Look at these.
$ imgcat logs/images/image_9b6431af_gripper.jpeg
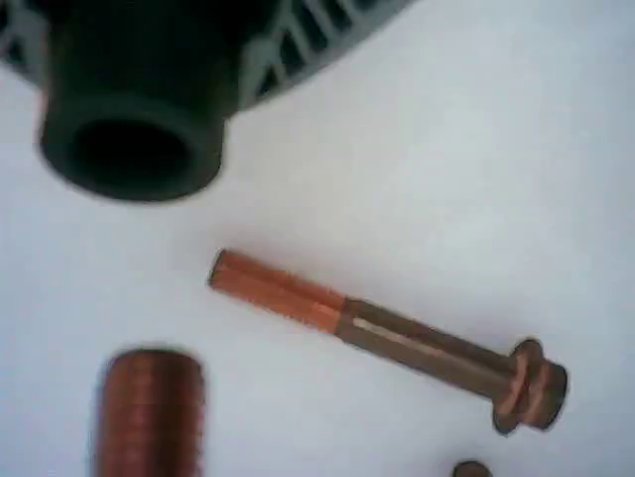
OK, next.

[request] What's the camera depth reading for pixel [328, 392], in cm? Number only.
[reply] 19.8
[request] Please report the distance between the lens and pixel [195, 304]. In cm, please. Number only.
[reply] 20.6
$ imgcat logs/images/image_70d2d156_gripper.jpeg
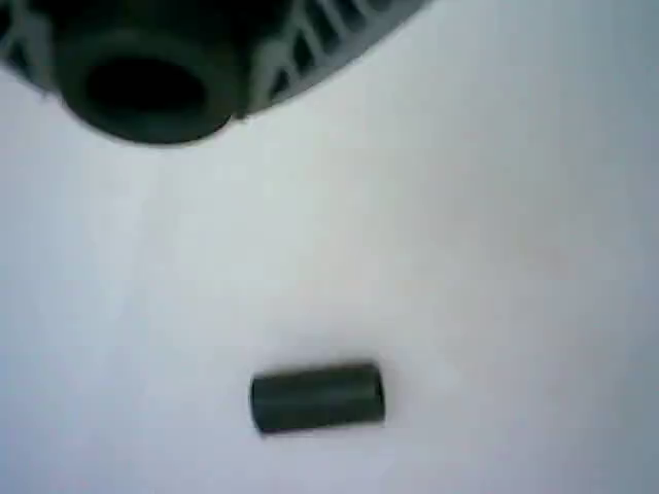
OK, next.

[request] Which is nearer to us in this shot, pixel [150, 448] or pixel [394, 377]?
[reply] pixel [150, 448]
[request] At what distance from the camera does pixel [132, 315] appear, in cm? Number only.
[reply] 25.9
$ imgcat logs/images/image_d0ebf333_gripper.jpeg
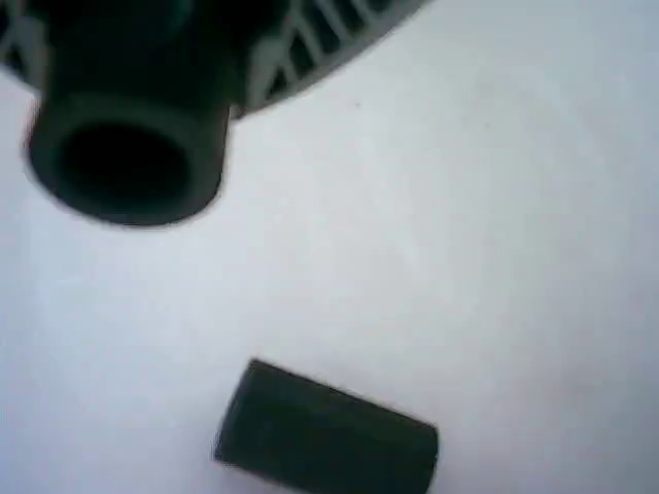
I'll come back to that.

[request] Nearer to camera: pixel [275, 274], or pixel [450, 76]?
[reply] pixel [450, 76]
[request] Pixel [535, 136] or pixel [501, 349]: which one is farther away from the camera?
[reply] pixel [501, 349]
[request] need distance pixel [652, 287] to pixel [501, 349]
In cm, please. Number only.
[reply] 7.4
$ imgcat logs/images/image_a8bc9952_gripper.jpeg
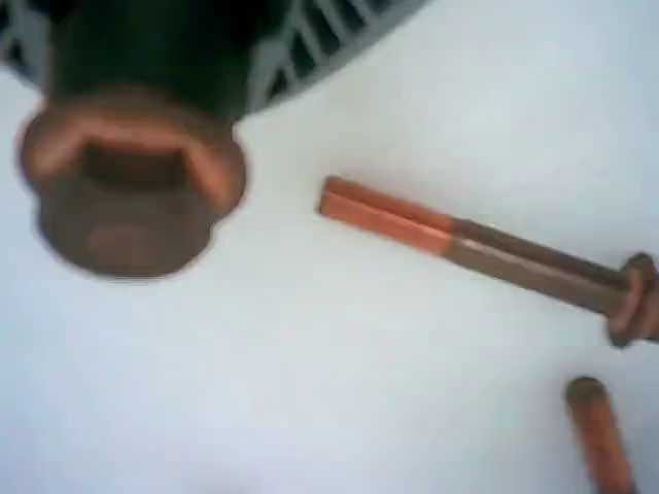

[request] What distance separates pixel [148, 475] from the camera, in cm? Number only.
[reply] 18.4
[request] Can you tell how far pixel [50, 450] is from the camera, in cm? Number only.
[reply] 18.0
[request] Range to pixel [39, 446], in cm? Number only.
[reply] 18.0
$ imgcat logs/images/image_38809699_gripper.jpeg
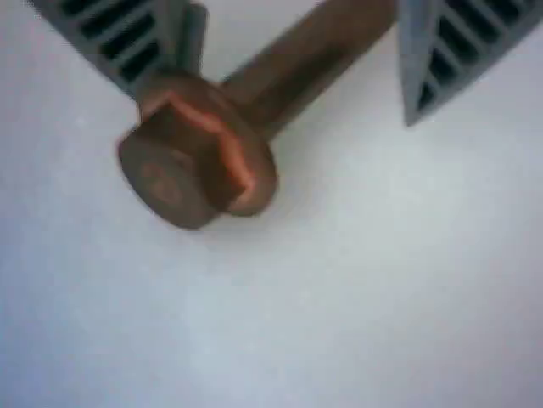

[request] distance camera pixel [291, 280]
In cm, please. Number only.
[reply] 13.5
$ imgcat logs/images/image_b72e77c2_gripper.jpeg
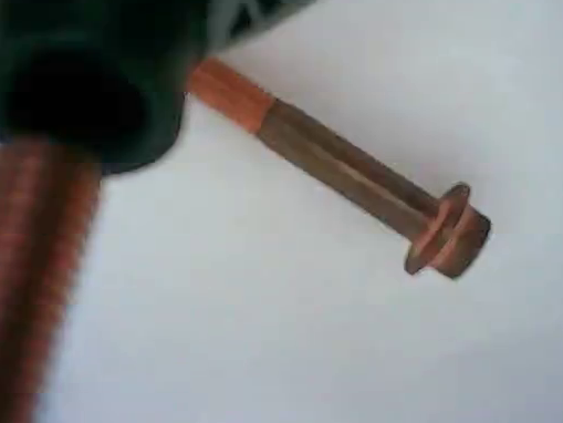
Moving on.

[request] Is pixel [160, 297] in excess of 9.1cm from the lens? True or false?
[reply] True
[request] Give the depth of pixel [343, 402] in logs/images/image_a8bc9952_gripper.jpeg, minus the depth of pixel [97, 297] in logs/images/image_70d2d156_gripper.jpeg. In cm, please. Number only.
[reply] -5.6
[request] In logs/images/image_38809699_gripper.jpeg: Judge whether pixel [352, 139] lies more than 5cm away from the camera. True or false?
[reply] True
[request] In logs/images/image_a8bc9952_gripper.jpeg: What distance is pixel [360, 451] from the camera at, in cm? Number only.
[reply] 19.9
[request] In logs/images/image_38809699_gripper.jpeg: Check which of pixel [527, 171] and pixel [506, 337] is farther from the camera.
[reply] pixel [506, 337]
